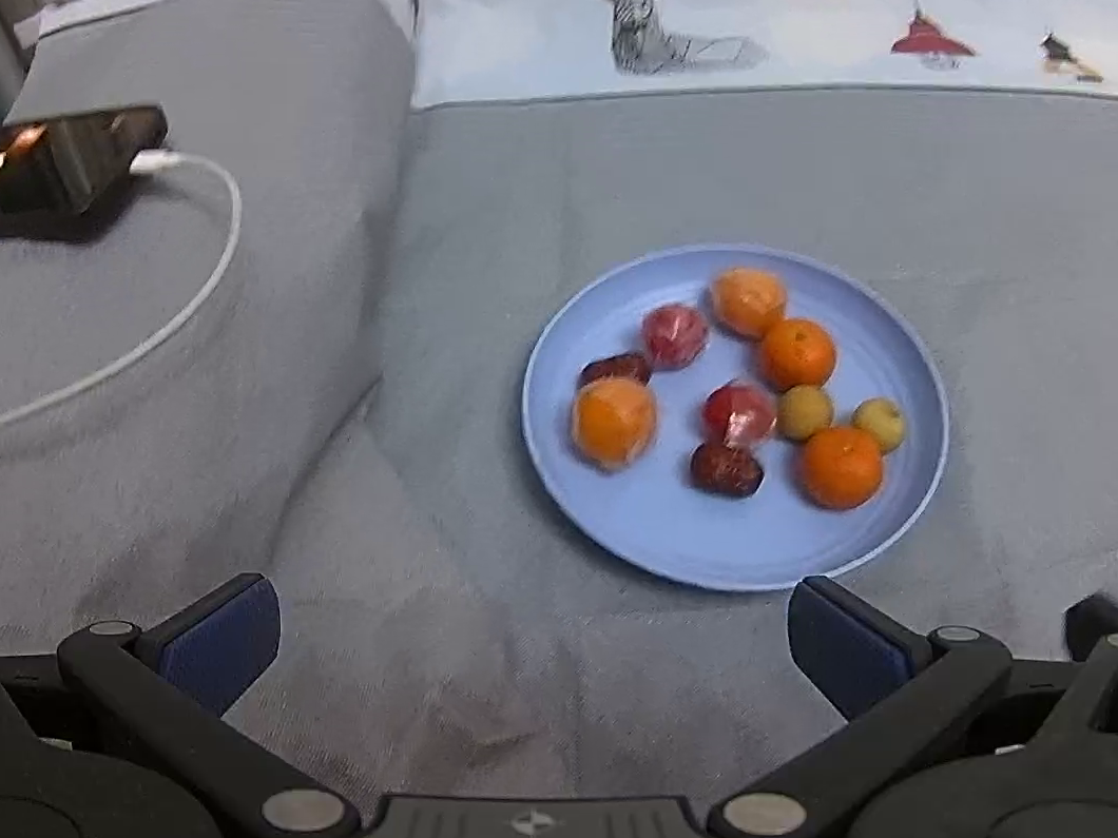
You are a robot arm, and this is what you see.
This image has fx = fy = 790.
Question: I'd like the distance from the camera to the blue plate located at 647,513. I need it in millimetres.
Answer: 332

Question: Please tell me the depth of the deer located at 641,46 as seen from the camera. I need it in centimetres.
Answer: 57.9

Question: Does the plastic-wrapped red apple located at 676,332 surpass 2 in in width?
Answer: Nope.

